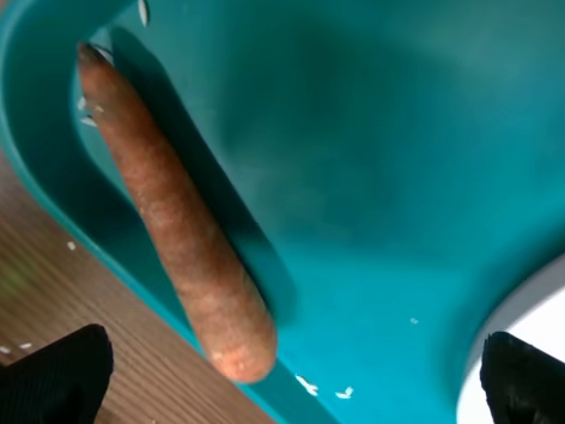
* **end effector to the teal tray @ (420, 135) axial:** 4.7 cm
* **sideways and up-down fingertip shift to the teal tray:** Right: 3.8 cm, up: 4.0 cm
